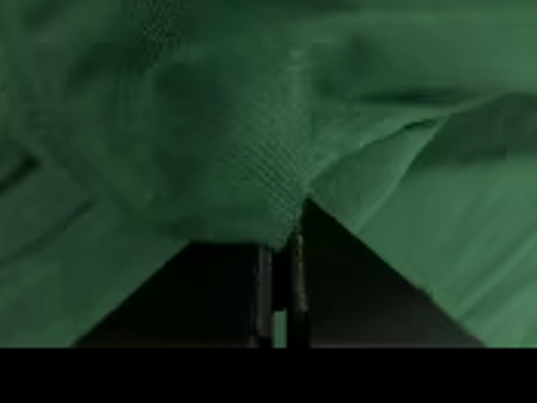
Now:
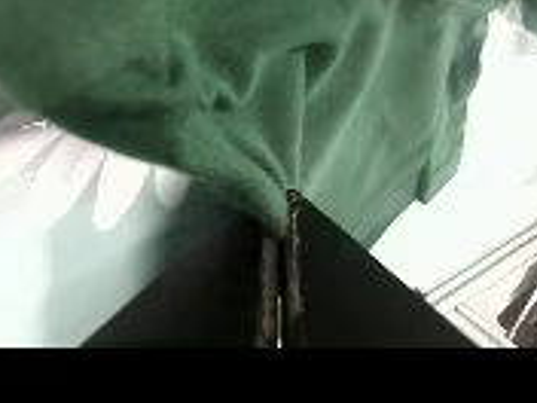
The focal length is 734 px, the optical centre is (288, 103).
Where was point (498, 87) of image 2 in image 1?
out of view
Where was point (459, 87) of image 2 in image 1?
out of view
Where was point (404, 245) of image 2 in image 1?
out of view
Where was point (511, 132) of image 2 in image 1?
out of view
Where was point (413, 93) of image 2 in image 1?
out of view
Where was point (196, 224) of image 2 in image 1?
out of view
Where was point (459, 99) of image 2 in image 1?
out of view
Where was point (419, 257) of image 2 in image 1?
out of view
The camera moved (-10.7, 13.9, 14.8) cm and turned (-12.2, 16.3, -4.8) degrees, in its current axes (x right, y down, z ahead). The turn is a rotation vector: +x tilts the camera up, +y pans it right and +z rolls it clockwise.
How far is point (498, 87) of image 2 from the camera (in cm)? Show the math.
Match in image 1: out of view, so can't triangulate
Depth by eye ~ 33.4 cm
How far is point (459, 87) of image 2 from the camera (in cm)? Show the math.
Match in image 1: out of view, so can't triangulate
Depth by eye ~ 29.3 cm
